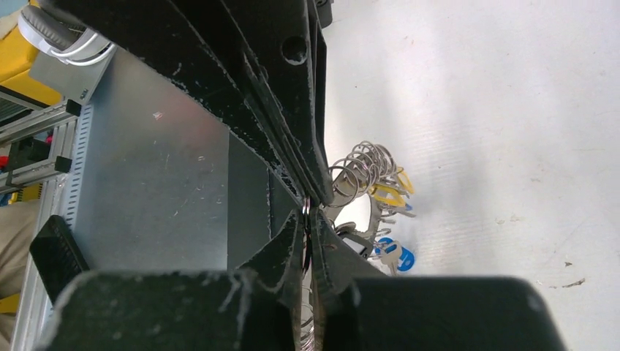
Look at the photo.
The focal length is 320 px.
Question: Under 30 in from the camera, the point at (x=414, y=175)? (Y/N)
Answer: Y

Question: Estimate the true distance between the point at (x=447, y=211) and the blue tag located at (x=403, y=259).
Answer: around 2.6 in

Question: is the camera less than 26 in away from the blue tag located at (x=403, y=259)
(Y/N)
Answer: Y

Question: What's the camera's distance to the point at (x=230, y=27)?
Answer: around 3.3 in

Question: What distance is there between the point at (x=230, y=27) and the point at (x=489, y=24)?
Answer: around 14.7 in

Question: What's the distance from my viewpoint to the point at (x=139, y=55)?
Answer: around 3.2 in

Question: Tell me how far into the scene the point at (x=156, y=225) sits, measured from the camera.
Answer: around 18.7 in

